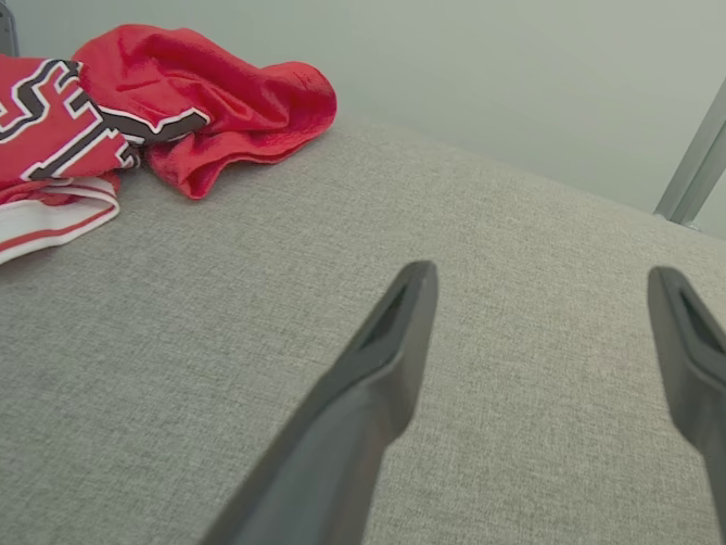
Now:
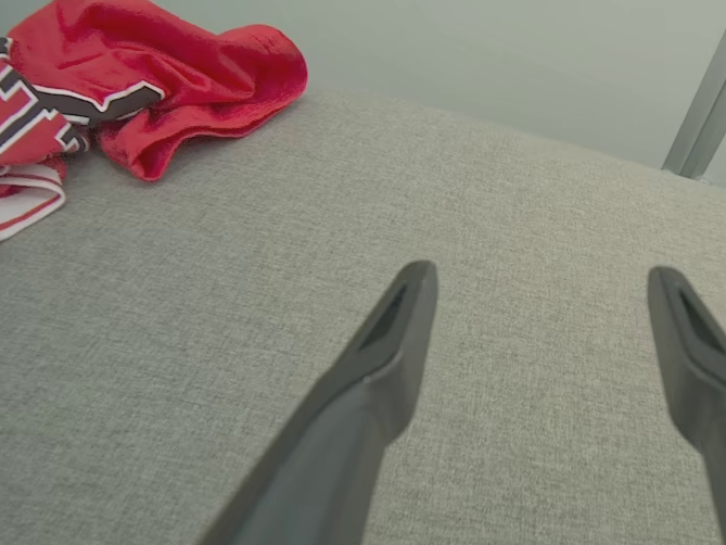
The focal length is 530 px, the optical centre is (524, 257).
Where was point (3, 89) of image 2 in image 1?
[74, 108]
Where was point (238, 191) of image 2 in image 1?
[273, 213]
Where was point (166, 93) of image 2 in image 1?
[211, 120]
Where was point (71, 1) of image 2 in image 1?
[131, 31]
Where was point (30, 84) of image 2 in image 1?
[97, 105]
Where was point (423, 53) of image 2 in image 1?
[437, 91]
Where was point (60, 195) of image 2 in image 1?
[114, 207]
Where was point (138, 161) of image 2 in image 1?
[187, 180]
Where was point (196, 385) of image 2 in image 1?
[237, 386]
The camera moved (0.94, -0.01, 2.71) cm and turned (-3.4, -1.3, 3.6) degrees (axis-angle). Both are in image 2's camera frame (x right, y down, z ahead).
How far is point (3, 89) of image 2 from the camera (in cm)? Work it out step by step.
Same point in image 1: (74, 108)
Lens distortion: too large to triangulate
Estimated depth ≈ 20.6 cm
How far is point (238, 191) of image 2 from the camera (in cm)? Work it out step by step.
Same point in image 1: (273, 213)
Lens distortion: small
With the camera's turn undone = (273, 213) rotated by (3.4, 1.3, -3.6) degrees = (283, 197)
Shift in x = 283 − 238 = 45 px
Pixels from centre = 283 − 524 = -241 px
Depth = (focal length × move right − pixels from centre × move ahead) ÷ shift = (530 × 0.94 − (-241) × 2.71) ÷ 45 = (498.2 − (-653.11)) ÷ 45 = 1151.31 ÷ 45 = 25.6 cm
